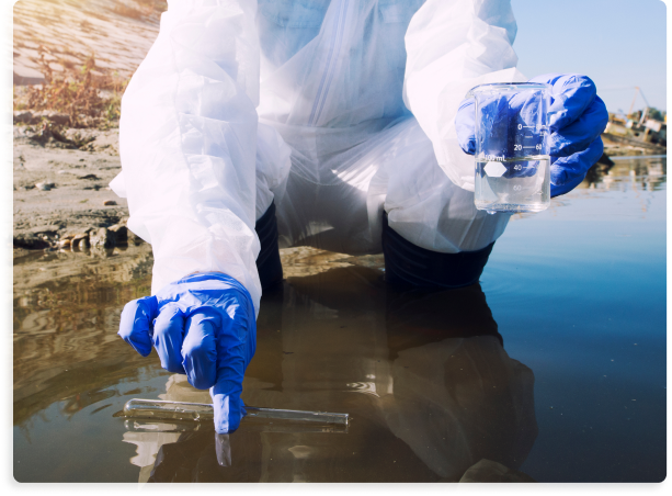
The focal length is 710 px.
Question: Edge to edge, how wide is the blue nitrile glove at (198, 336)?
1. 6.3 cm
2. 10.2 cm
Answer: 2

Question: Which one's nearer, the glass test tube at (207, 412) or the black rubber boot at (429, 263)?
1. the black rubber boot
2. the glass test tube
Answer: 2

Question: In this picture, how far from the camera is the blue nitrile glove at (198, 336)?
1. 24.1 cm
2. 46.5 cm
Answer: 2

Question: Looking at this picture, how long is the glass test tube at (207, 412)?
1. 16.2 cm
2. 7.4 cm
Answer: 1

